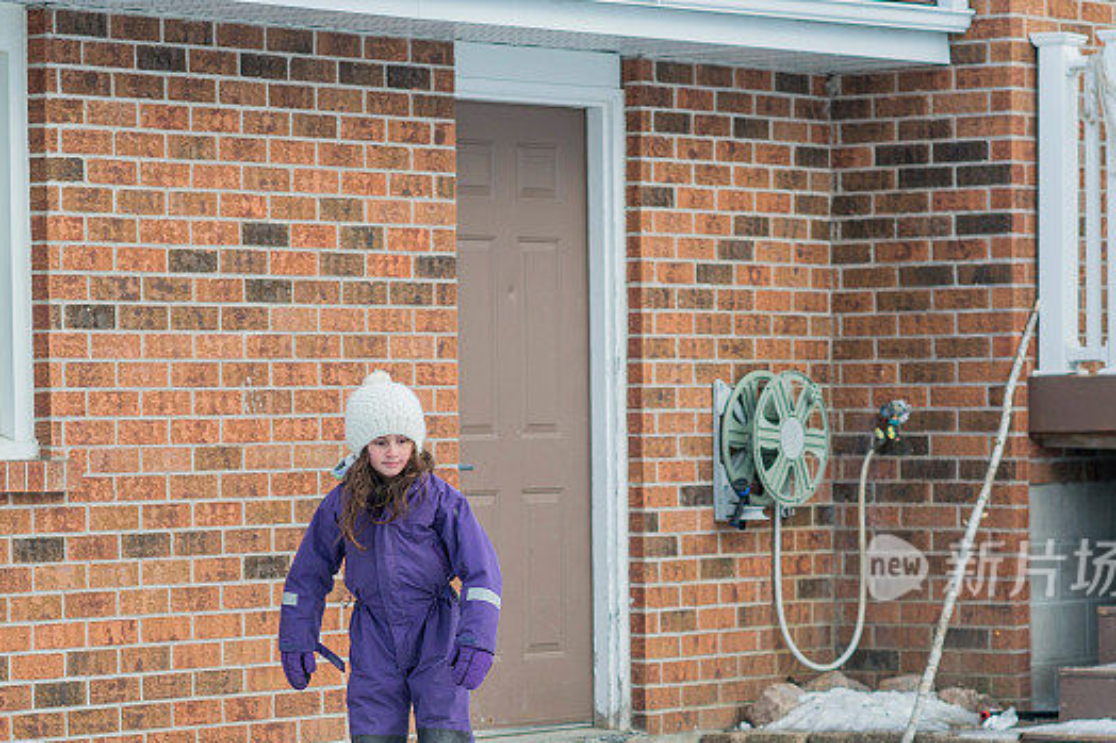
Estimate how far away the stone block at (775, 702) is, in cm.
1191.4
